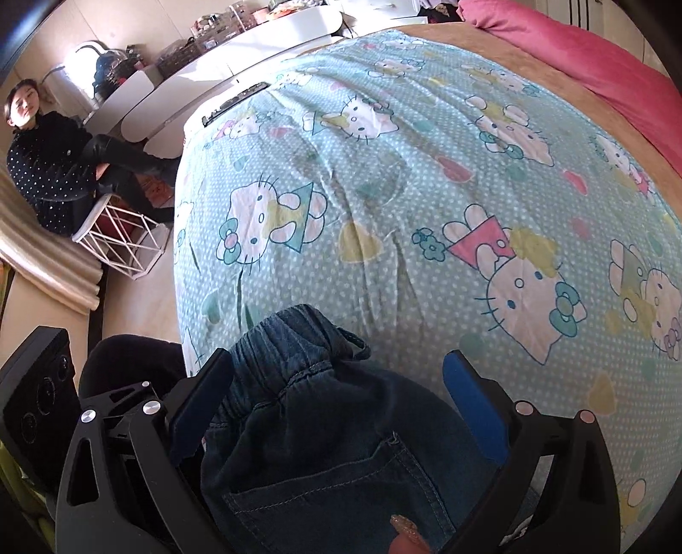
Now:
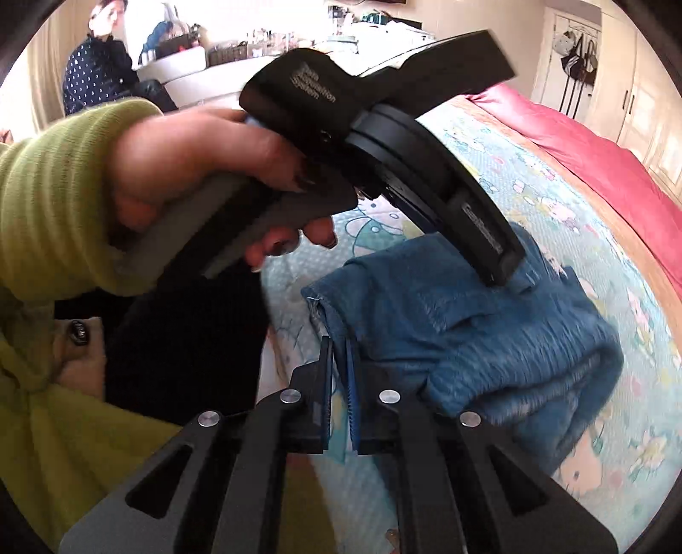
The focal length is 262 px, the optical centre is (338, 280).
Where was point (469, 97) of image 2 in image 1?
[481, 26]
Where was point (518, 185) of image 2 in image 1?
[617, 261]
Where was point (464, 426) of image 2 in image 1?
on the gripper
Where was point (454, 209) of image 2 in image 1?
moved
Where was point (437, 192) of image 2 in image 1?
moved
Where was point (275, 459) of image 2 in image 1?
on the gripper
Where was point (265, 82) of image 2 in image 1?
moved
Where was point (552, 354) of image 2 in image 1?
out of view
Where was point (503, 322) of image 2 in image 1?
out of view
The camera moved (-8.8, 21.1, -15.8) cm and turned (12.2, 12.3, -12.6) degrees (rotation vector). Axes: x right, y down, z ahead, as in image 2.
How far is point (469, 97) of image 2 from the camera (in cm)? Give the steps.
Match in image 1: (481, 26)
Lens distortion: too large to triangulate
Depth ≈ 75.6 cm
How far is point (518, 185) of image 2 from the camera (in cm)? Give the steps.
Match in image 1: (617, 261)
Lens distortion: too large to triangulate
Depth ≈ 31.8 cm
